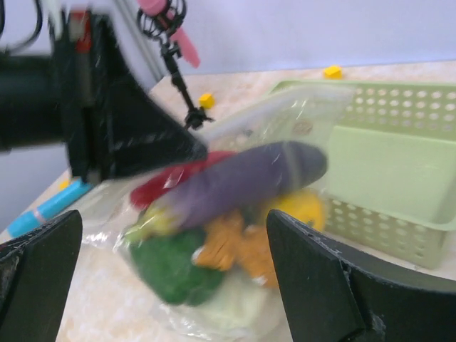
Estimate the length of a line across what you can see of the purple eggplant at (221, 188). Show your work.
Real size ≈ 3.6 cm
Endpoints: (213, 165), (230, 210)
Size in the image = √((230 - 213)² + (210 - 165)²) = 48 px
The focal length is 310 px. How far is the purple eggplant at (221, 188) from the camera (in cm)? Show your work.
Distance = focal length · real size / size in the image = 310 · 3.6 / 48 = 23.2 cm
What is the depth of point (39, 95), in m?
0.17
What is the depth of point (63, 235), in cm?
12.2
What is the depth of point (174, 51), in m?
0.51
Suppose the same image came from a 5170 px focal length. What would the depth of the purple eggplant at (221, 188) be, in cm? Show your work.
Distance = focal length · real size / size in the image = 5170 · 3.6 / 48 = 387.8 cm
